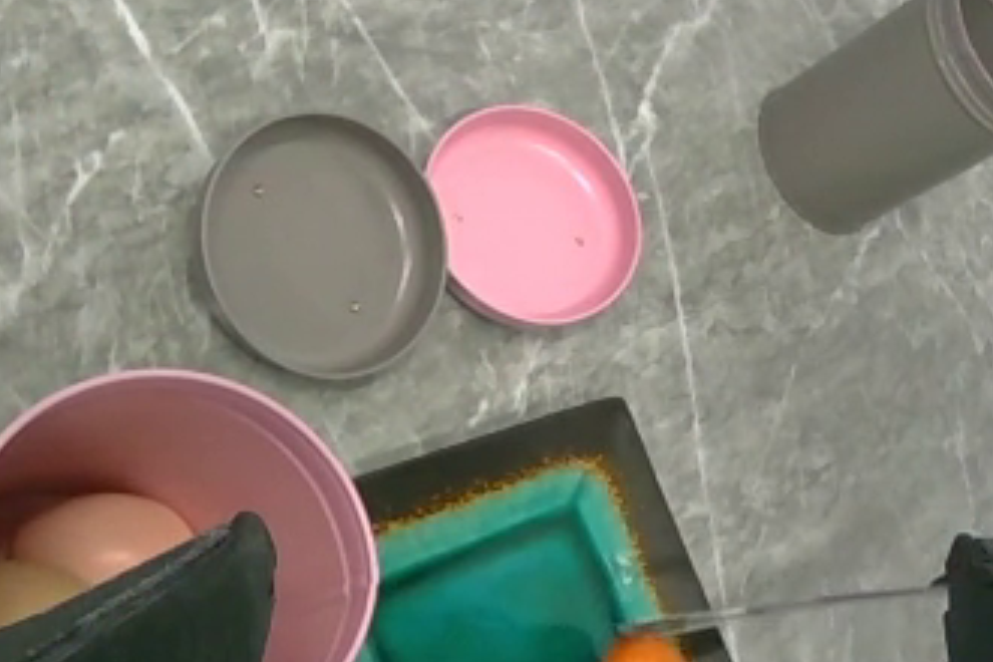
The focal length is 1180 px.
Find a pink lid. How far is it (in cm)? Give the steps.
Pixel: (540, 200)
Edge pixels: (514, 105), (563, 322)
Apparent span = sqrt((563 - 514)^2 + (322 - 105)^2) = 222 px
Physical span ≈ 11.2 cm
Distance from the camera = focal length * physical span / apparent span = 1180 * 11.2 / 222 = 59.5 cm
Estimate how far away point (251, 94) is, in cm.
52.5
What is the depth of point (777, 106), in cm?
72.9
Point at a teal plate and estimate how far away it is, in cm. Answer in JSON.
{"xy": [531, 543], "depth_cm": 53.6}
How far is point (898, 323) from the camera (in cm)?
77.4
